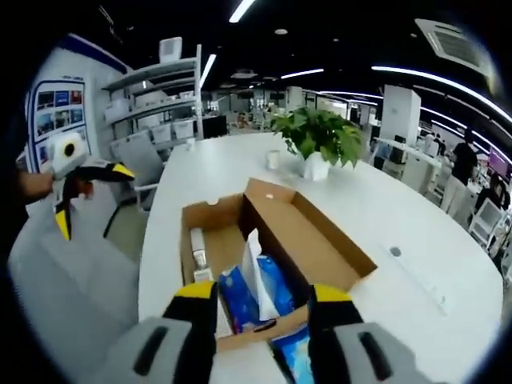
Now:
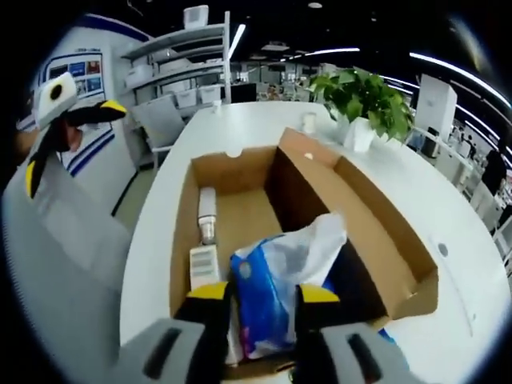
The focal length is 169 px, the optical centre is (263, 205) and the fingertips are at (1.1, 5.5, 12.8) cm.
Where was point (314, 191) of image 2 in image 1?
[270, 230]
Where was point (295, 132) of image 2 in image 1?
[257, 180]
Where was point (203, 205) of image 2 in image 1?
[194, 242]
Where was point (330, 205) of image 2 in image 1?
[280, 236]
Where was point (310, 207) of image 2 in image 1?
[269, 238]
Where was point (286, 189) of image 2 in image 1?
[254, 223]
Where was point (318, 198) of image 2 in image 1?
[272, 234]
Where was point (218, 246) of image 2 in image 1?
[210, 268]
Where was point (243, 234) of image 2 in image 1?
[225, 260]
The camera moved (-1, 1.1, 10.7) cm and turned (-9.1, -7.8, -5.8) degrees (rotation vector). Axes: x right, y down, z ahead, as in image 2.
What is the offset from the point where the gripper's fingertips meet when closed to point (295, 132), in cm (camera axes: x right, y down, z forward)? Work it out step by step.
In image 1: (257, 180)
Lens distortion: too large to triangulate
Depth by eye ≈ 28.4 cm
Right of the camera ≈ 5.8 cm
Down from the camera ≈ -13.4 cm
From the fingertips = (right, down, depth) − fingertips = (5.8, -13.4, 28.4) − (1.1, 5.5, 12.8) = (4.7, -18.9, 15.6) cm
Between the fingers? no
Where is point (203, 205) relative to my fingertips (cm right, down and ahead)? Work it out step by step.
In image 1: (194, 242)
Lens distortion: too large to triangulate
Depth by eye ≈ 25.8 cm
Right of the camera ≈ -9.7 cm
Down from the camera ≈ -0.1 cm
From the fingertips = (right, down, depth) − fingertips = (-9.7, -0.1, 25.8) − (1.1, 5.5, 12.8) = (-10.8, -5.6, 13.0) cm
Between the fingers? no
